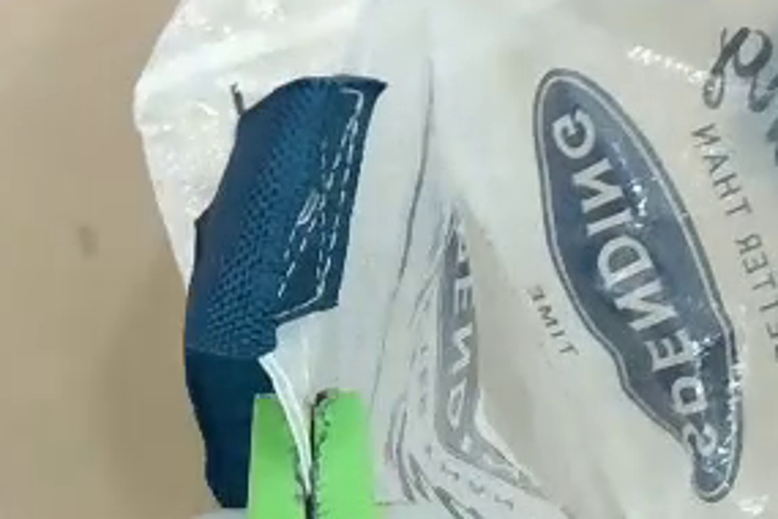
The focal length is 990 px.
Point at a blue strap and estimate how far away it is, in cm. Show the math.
Pixel: (271, 233)
Opposite edges: (193, 270), (334, 300)
Span in the image = sqrt((334 - 193)^2 + (300 - 270)^2) = 144 px
Physical span ≈ 2.1 cm
Distance = focal length * physical span / span in the image = 990 * 2.1 / 144 = 14.4 cm
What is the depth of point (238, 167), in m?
0.146
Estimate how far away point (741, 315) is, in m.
0.309
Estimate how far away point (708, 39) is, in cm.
28.8
